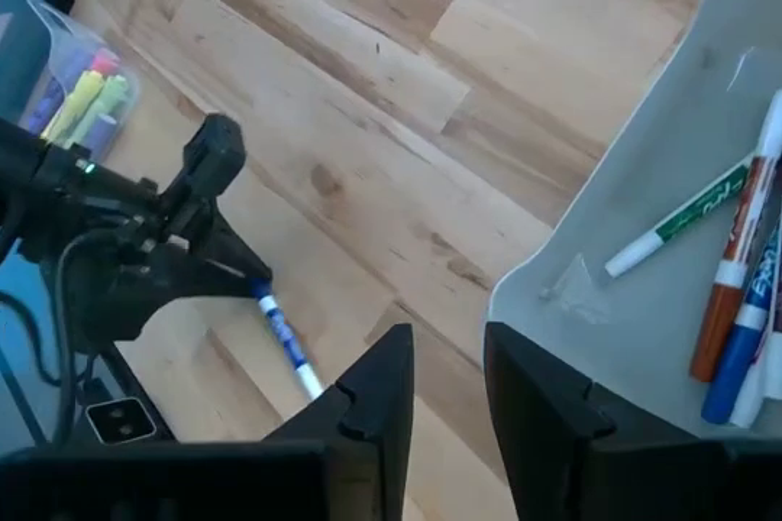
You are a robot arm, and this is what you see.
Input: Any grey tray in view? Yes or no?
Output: Yes.
